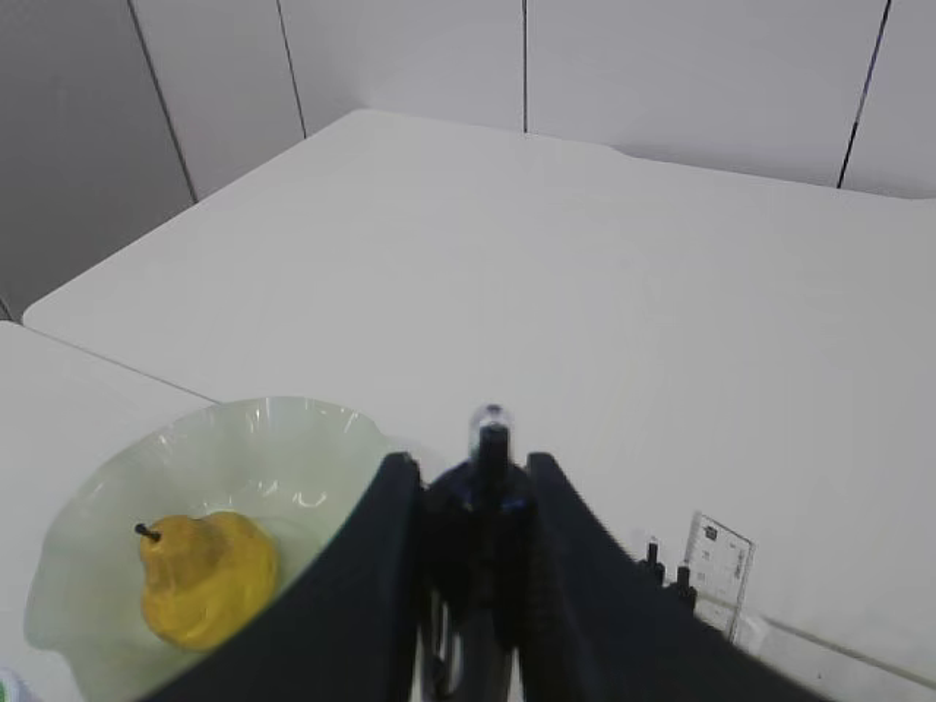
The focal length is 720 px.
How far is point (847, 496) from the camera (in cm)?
48.1
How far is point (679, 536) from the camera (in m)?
0.464
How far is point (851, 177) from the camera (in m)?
0.863
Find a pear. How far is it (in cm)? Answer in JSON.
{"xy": [212, 566], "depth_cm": 39.4}
